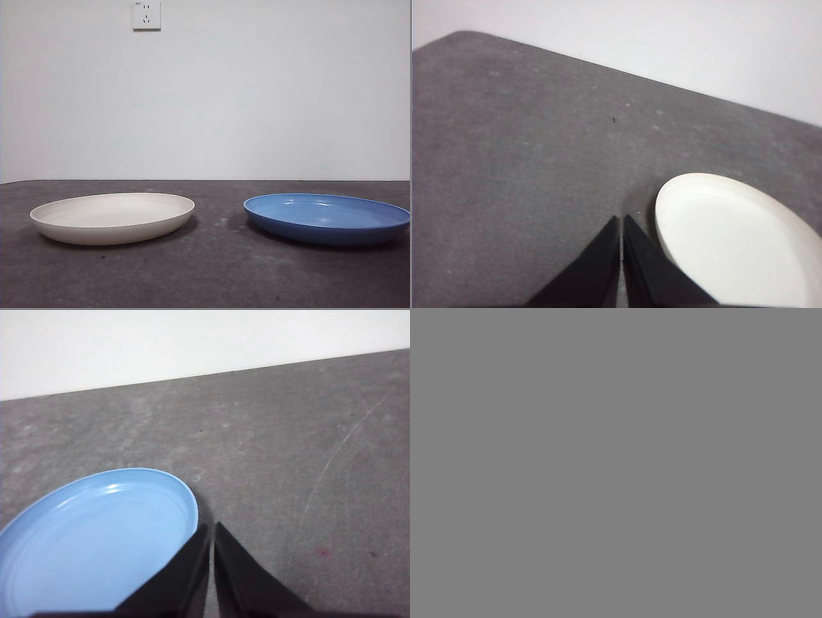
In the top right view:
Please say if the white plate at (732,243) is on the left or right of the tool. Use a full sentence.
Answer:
With the gripper as reference, the white plate at (732,243) sits to the right.
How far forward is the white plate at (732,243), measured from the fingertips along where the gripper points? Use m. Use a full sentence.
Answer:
Counting only the direction the gripper points, the white plate at (732,243) is ahead of the jaw tips by 0.156 meters.
